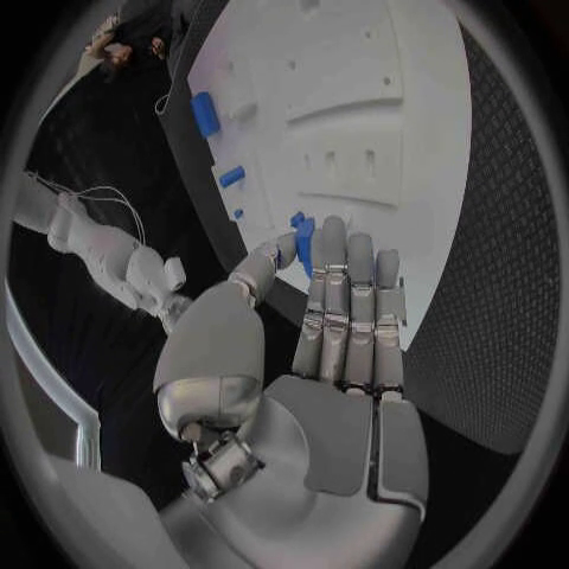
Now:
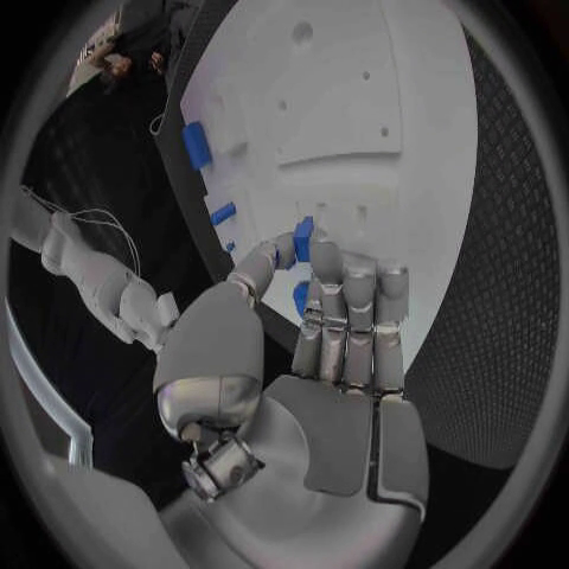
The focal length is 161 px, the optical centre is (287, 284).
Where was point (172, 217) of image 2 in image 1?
[178, 196]
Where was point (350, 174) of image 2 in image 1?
[357, 123]
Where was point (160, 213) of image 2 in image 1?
[166, 192]
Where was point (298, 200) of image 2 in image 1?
[307, 153]
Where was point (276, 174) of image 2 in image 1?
[286, 132]
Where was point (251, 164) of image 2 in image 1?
[261, 125]
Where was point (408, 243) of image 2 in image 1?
[416, 187]
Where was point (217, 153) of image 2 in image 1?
[226, 119]
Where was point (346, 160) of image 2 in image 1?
[353, 111]
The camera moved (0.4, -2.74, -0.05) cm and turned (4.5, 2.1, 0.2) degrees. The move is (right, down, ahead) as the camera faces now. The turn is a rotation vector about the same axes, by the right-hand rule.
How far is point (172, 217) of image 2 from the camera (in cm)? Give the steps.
Match in image 1: (178, 196)
Lens distortion: too large to triangulate
Depth ~ 53.4 cm
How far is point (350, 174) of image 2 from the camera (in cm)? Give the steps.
Match in image 1: (357, 123)
Lens distortion: too large to triangulate
Depth ~ 10.6 cm
